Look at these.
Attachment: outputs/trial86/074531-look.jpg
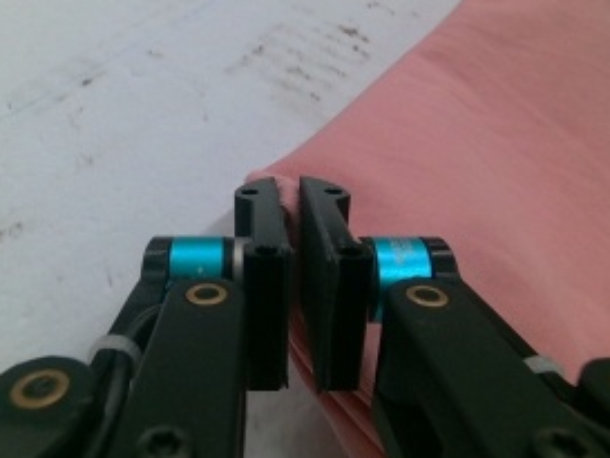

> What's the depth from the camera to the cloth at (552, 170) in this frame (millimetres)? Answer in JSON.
{"answer_mm": 203}
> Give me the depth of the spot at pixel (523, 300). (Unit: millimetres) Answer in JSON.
{"answer_mm": 153}
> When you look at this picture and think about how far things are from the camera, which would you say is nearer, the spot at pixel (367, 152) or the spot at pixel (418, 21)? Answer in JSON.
{"answer": "spot at pixel (367, 152)"}
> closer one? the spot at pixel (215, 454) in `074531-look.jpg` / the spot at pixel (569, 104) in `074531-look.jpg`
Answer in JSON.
{"answer": "spot at pixel (215, 454) in `074531-look.jpg`"}
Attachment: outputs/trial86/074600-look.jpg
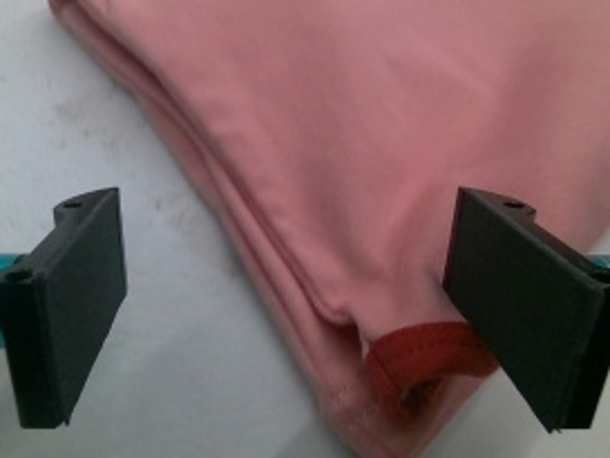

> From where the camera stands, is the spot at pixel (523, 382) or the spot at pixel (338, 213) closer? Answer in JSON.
{"answer": "spot at pixel (523, 382)"}
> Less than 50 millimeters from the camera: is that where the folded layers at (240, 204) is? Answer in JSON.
{"answer": false}
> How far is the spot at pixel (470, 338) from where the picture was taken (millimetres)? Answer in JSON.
{"answer_mm": 93}
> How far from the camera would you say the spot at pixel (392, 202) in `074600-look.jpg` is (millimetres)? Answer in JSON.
{"answer_mm": 115}
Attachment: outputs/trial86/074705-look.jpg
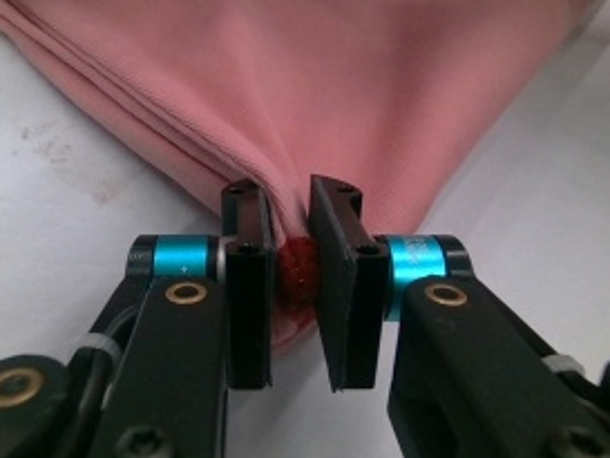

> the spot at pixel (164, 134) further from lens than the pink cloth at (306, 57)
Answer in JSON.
{"answer": false}
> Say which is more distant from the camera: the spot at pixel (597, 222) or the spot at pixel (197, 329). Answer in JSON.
{"answer": "spot at pixel (597, 222)"}
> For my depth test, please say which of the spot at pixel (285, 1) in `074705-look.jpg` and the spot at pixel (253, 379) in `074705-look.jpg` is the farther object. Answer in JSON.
{"answer": "spot at pixel (285, 1) in `074705-look.jpg`"}
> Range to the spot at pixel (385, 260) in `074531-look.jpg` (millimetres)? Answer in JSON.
{"answer_mm": 88}
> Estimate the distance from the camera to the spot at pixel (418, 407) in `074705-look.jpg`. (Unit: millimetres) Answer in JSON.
{"answer_mm": 75}
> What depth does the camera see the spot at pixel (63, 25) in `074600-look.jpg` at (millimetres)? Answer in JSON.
{"answer_mm": 152}
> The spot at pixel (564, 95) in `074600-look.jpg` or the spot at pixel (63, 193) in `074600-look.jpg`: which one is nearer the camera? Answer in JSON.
{"answer": "spot at pixel (63, 193) in `074600-look.jpg`"}
